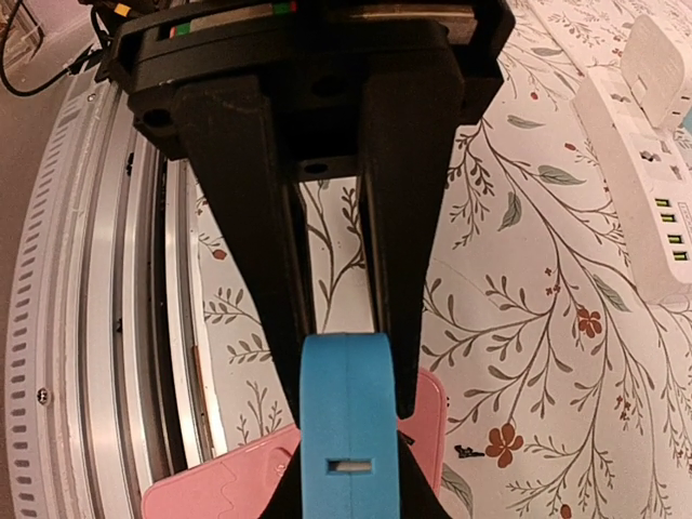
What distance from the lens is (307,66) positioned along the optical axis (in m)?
0.07

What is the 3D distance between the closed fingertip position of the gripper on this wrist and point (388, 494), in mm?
44

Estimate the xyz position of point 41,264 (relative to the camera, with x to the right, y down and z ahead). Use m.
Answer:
(-0.221, 0.005, 0.203)

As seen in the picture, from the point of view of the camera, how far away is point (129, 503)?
13.6 centimetres

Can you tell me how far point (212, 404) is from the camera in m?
0.16

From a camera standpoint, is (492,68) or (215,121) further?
(492,68)

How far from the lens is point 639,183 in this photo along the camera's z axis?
0.500 ft

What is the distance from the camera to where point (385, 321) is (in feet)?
0.25

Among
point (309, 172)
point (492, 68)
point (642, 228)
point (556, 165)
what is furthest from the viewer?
point (556, 165)

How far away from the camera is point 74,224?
21.4 centimetres

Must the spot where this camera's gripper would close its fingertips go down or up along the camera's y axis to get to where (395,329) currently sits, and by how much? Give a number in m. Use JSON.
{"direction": "up", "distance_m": 0.038}

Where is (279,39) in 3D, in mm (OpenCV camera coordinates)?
(-14, -44, 64)

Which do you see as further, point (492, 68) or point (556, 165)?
point (556, 165)

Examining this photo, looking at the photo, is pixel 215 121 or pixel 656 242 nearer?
pixel 215 121

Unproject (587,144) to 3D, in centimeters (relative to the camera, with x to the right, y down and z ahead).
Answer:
(15.8, -7.5, 20.0)

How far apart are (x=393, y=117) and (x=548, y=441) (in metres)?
0.15

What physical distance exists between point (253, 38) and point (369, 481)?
0.09 m

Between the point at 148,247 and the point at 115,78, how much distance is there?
0.499 ft

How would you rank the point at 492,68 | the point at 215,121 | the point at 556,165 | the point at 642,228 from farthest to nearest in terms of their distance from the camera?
the point at 556,165, the point at 642,228, the point at 492,68, the point at 215,121

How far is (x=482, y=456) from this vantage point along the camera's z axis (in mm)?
136

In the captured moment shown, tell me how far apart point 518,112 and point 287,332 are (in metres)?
0.22

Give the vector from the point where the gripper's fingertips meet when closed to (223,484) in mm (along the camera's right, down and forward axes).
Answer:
(-48, 33, 22)

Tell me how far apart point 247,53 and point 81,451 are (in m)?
0.21

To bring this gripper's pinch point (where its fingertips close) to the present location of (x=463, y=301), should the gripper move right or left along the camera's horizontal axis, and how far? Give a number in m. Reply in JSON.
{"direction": "right", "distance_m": 0.053}

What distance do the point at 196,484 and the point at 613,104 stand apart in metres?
0.30

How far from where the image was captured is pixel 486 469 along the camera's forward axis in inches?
5.25

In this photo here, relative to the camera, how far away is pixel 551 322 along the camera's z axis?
157 mm
